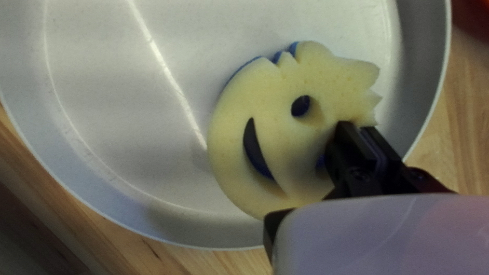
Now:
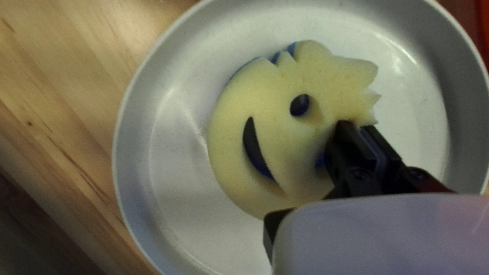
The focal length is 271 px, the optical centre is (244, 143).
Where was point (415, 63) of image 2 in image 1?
out of view
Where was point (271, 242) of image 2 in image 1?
on the gripper
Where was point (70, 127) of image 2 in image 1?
out of view
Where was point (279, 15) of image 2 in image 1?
out of view
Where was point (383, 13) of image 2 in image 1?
out of view
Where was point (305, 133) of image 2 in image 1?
moved
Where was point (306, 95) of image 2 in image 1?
moved
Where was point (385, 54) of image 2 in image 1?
out of view
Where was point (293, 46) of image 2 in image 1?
moved
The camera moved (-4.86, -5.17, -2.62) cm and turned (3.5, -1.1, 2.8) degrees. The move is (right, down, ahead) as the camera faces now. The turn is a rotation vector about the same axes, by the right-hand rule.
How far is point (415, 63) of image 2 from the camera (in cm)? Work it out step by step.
Match in image 1: out of view, so can't triangulate
Estimated depth ≈ 17.7 cm
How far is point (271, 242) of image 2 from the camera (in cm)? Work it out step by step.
Match in image 1: it moves with the camera, so can't triangulate
Estimated depth ≈ 9.2 cm
